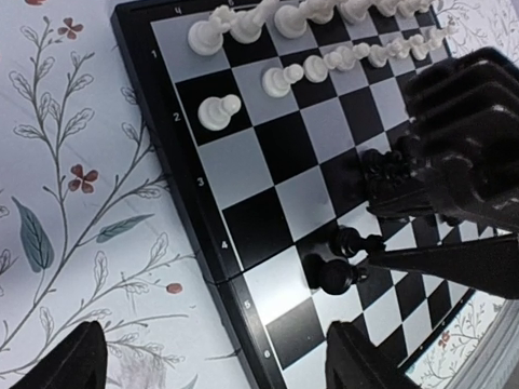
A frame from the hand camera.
The separation between the fingertips and the chessboard at (x=262, y=187) measures 0.10 metres.
Distance from the claw tips to the stray black pawn at (x=333, y=277) is estimated at 0.10 metres.
